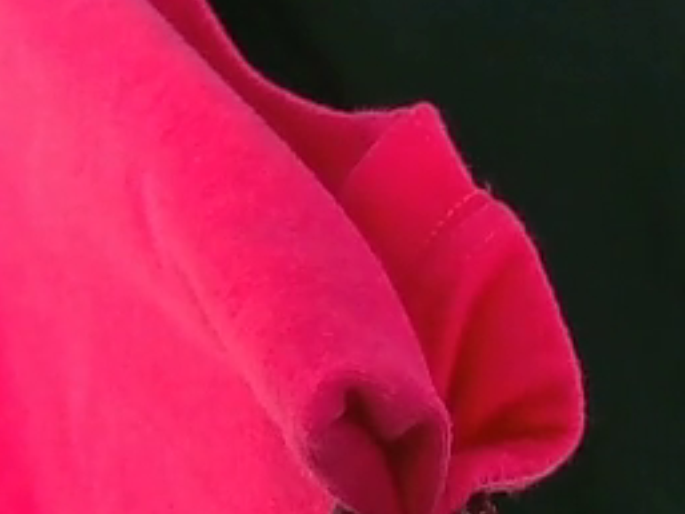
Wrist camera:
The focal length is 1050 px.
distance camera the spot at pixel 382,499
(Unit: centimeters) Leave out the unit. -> 12.6
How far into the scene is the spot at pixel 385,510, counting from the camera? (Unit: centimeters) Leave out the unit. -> 12.4
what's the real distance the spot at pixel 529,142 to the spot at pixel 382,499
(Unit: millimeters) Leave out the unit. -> 223
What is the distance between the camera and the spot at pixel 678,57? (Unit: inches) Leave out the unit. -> 13.6
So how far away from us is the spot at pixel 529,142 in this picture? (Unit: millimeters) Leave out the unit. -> 332
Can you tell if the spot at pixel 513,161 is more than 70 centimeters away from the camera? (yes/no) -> No
